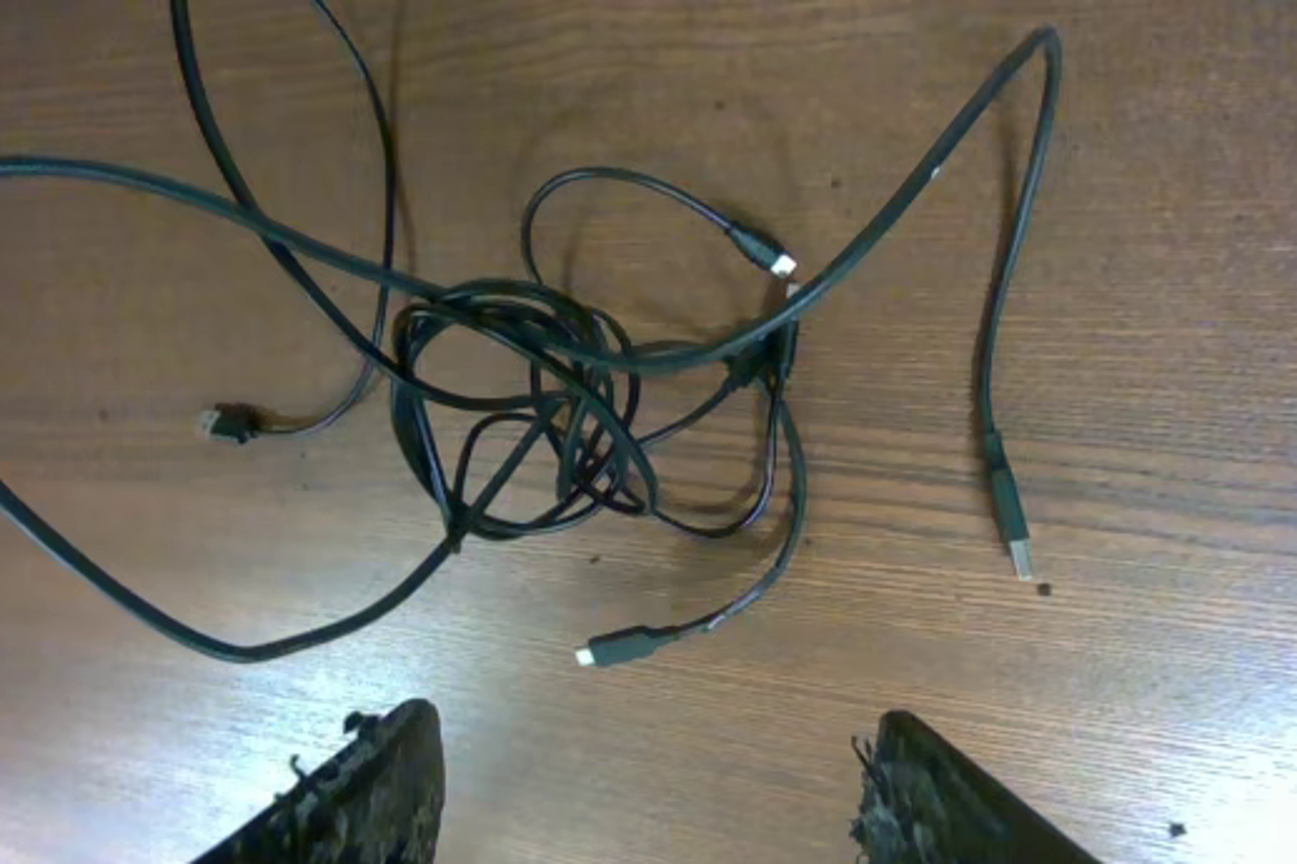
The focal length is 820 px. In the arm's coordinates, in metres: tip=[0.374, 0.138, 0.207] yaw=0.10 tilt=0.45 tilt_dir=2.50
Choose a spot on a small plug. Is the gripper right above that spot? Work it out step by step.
Small plug: at (612, 649)
Spot straight below the gripper: (863, 474)
Gap right in the image ≈ -0.098 m
Gap up in the image ≈ -0.079 m
Image right, in the arm's axes = (cos(yaw), sin(yaw)) = (cos(0.10), sin(0.10)) = (0.995, 0.100)
Image up, in the arm's axes = (-sin(yaw), cos(yaw)) = (-0.100, 0.995)
Move = gap right × image right + gap up × image up = -0.098 × (0.995, 0.100) + (-0.079) × (-0.100, 0.995) = (-0.090, -0.088) m
Target = tip + move = (0.374, 0.138) + (-0.090, -0.088) = (0.284, 0.050) m
Length of the move = √((-0.090)² + (-0.088)²) = 0.126 m
Lined up (within 0.02 m)? 0.126 ≥ 0.02, so no
